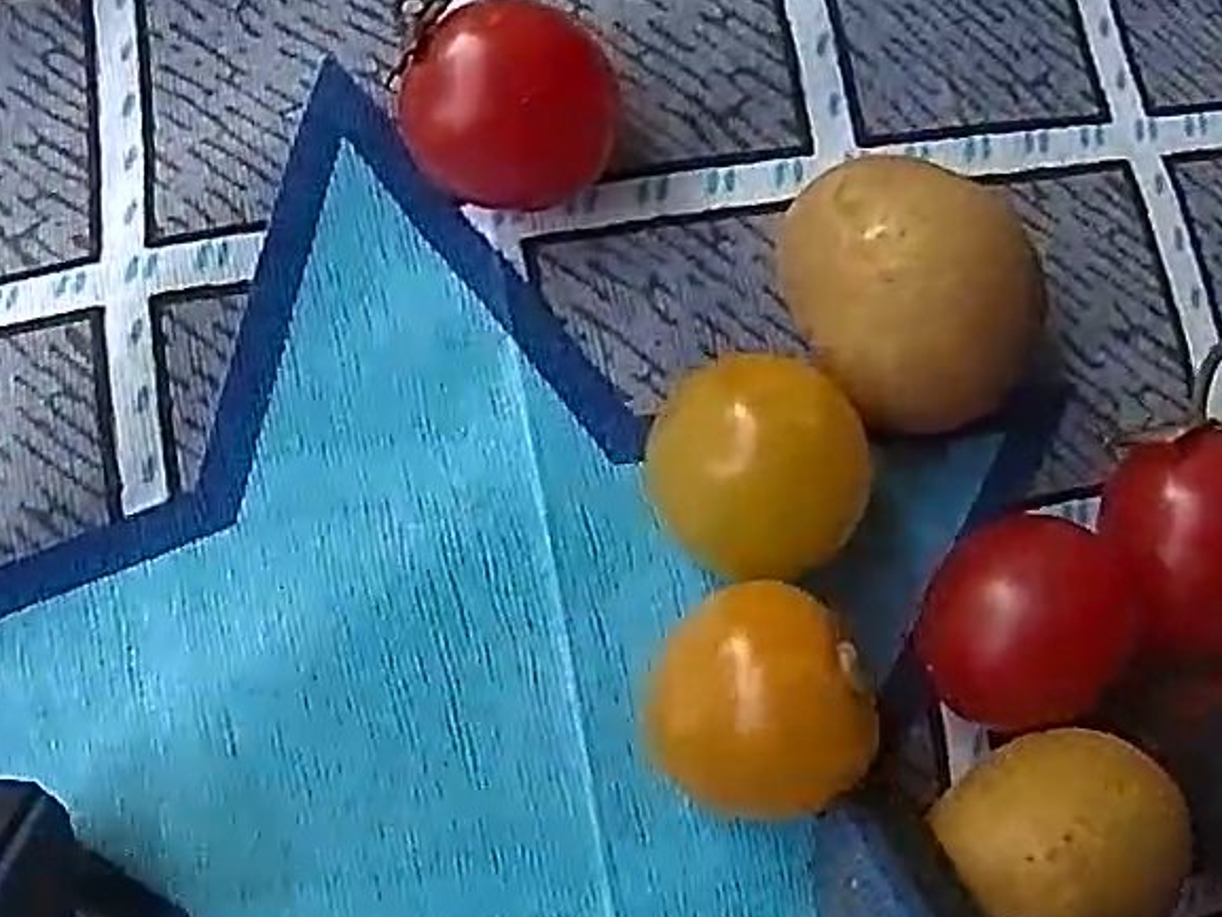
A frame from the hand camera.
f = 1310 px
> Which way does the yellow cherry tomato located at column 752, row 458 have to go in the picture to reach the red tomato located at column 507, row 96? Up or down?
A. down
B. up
B
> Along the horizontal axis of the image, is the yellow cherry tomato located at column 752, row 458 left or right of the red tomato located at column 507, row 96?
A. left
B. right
B
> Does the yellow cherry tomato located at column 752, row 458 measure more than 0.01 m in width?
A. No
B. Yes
B
